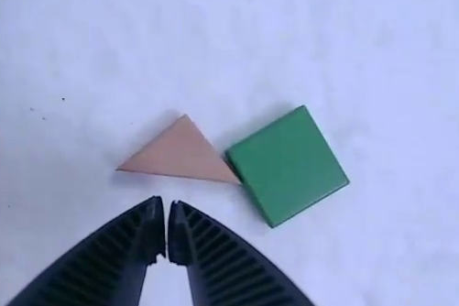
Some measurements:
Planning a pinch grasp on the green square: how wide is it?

3.5 cm

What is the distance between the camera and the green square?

16.1 cm

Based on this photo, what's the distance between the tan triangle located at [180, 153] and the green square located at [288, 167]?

4.2 cm

